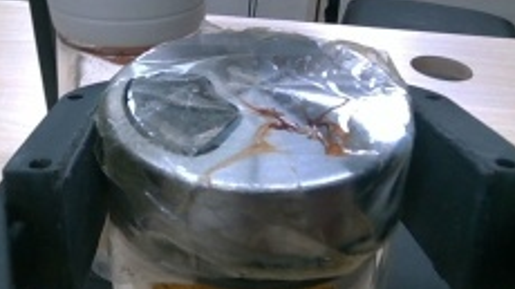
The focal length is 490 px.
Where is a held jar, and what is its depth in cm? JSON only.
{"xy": [251, 189], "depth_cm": 6.6}
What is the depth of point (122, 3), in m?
0.155
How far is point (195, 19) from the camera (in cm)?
16.5
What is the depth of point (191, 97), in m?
0.086
